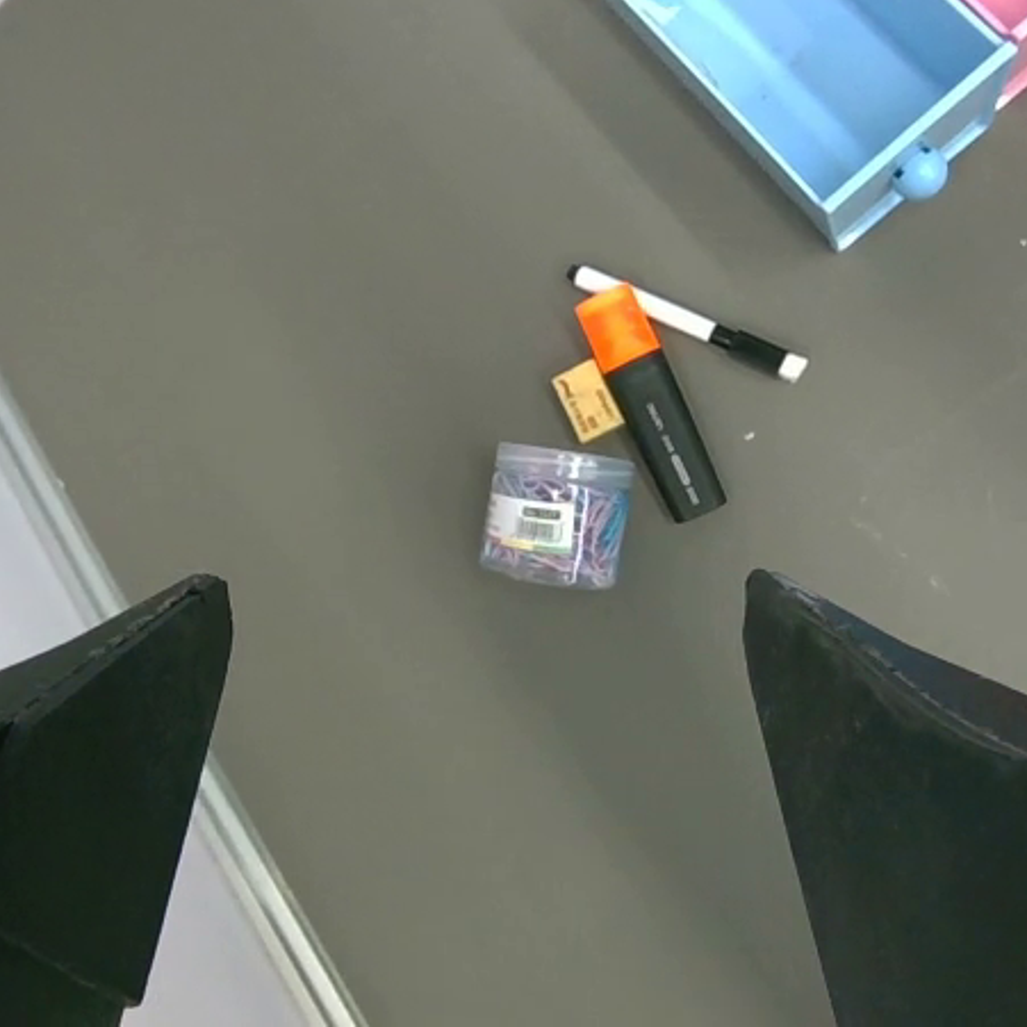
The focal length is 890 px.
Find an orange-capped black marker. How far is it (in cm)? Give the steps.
Position in the image: (638, 376)
Opposite edges: (599, 293), (704, 513)
Apparent span = √((704 - 599)² + (513 - 293)²) = 244 px
Physical span ≈ 10.5 cm
Distance from the camera = focal length × physical span / apparent span = 890 × 10.5 / 244 = 38.3 cm
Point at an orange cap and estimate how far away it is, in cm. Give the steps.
Position in the image: (618, 331)
Opposite edges: (601, 295), (631, 361)
Apparent span = √((631 - 601)² + (361 - 295)²) = 72 px
Physical span ≈ 3.2 cm
Distance from the camera = focal length × physical span / apparent span = 890 × 3.2 / 72 = 39.6 cm
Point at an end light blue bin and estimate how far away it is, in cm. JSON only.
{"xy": [832, 53], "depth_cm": 37.4}
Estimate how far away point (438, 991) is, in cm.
42.4
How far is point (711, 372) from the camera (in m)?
0.390
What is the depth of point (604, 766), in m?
0.400
